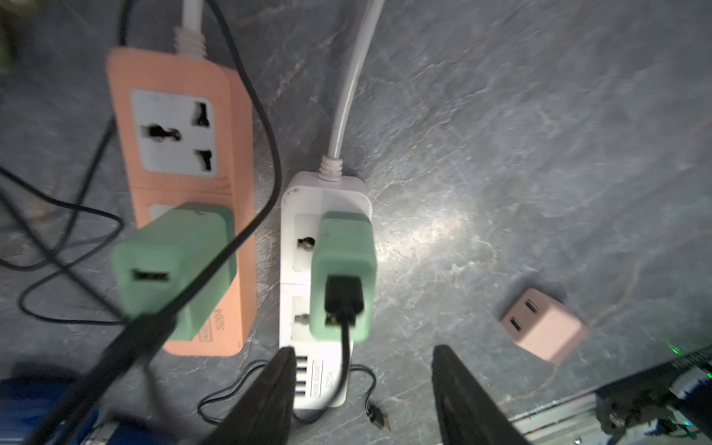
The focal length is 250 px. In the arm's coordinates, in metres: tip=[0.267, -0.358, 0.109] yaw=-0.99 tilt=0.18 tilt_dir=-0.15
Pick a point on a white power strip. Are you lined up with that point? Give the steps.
White power strip: pixel (312, 197)
Where the gripper would land: (356, 340)
Error right in the picture: about -0.018 m
Error up in the picture: about 0.046 m
Picture right, in the arm's axes = (cos(yaw), sin(yaw)) = (cos(-0.99), sin(-0.99)) = (0.549, -0.836)
Picture up, in the arm's axes = (-sin(yaw), cos(yaw)) = (0.836, 0.549)
Move = error right * picture right + error up * picture up = -0.018 * (0.549, -0.836) + 0.046 * (0.836, 0.549) = (0.029, 0.040) m
Goal = tip + move = (0.267, -0.358) + (0.029, 0.040) = (0.296, -0.318) m
Length of the move = sqrt(0.029^2 + 0.040^2) = 0.049 m
Lined up (within 0.02 m)? 0.049 >= 0.02, so no
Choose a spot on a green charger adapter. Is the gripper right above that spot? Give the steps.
Green charger adapter: pixel (345, 251)
Where the gripper would land: (356, 340)
Error right in the picture: about -0.004 m
Error up in the picture: about 0.035 m
Picture right, in the arm's axes = (cos(yaw), sin(yaw)) = (cos(-0.99), sin(-0.99)) = (0.549, -0.836)
Picture up, in the arm's axes = (-sin(yaw), cos(yaw)) = (0.836, 0.549)
Move = error right * picture right + error up * picture up = -0.004 * (0.549, -0.836) + 0.035 * (0.836, 0.549) = (0.027, 0.023) m
Goal = tip + move = (0.267, -0.358) + (0.027, 0.023) = (0.294, -0.335) m
Length of the move = sqrt(0.027^2 + 0.023^2) = 0.035 m
Lined up (within 0.02 m)? 0.035 >= 0.02, so no
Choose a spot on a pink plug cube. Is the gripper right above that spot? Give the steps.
Pink plug cube: pixel (545, 328)
Where the gripper would land: (356, 340)
Error right in the picture: about 0.146 m
Error up in the picture: about -0.055 m (as if seen from straight overhead; perspective puts the point's pixel above the landing spot)
Picture right, in the arm's axes = (cos(yaw), sin(yaw)) = (cos(-0.99), sin(-0.99)) = (0.549, -0.836)
Picture up, in the arm's axes = (-sin(yaw), cos(yaw)) = (0.836, 0.549)
Move = error right * picture right + error up * picture up = 0.146 * (0.549, -0.836) + (-0.055) * (0.836, 0.549) = (0.034, -0.152) m
Goal = tip + move = (0.267, -0.358) + (0.034, -0.152) = (0.301, -0.510) m
Length of the move = sqrt(0.034^2 + (-0.152)^2) = 0.156 m
Lined up (within 0.02 m)? 0.156 >= 0.02, so no
